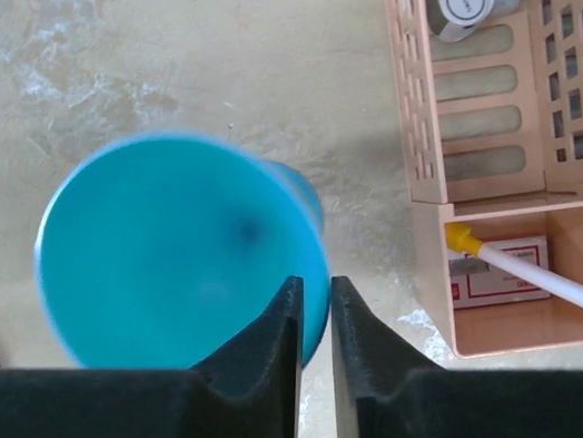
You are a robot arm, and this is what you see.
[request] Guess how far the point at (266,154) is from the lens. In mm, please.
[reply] About 301 millimetres.
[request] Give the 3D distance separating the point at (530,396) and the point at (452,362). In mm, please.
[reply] Somewhere around 288 millimetres.
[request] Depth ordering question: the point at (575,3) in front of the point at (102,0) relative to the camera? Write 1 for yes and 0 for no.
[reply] 1
